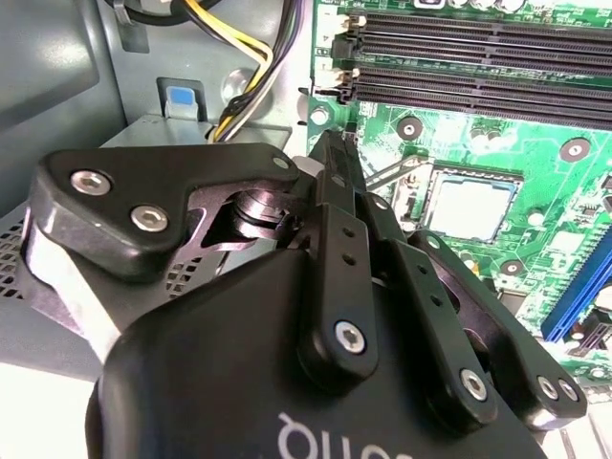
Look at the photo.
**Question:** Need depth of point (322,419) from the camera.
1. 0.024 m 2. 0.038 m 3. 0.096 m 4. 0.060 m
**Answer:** 4. 0.060 m

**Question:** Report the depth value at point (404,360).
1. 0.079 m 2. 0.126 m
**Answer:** 1. 0.079 m

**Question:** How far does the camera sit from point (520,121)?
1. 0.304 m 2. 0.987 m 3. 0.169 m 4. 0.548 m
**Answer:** 3. 0.169 m

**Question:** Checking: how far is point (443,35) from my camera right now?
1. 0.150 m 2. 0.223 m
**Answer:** 1. 0.150 m

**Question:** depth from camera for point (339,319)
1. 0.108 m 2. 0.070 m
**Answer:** 2. 0.070 m

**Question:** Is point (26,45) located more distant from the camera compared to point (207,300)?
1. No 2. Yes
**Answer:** 2. Yes

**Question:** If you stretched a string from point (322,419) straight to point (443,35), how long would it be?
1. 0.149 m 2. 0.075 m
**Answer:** 1. 0.149 m

